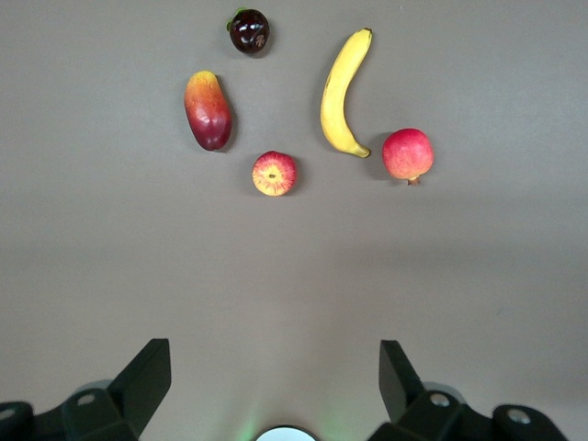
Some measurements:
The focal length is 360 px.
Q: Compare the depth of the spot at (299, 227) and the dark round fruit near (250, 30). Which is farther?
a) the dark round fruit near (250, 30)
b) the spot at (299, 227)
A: b)
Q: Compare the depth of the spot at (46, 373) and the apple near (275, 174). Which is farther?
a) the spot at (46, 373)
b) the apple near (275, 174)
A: a)
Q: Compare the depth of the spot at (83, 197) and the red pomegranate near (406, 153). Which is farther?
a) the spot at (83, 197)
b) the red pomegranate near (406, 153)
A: a)
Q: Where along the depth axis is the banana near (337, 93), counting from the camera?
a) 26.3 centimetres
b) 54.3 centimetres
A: b)
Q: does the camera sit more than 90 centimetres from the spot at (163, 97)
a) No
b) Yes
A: a)
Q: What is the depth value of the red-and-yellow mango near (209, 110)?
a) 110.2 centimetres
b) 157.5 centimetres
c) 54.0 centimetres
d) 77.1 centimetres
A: c)
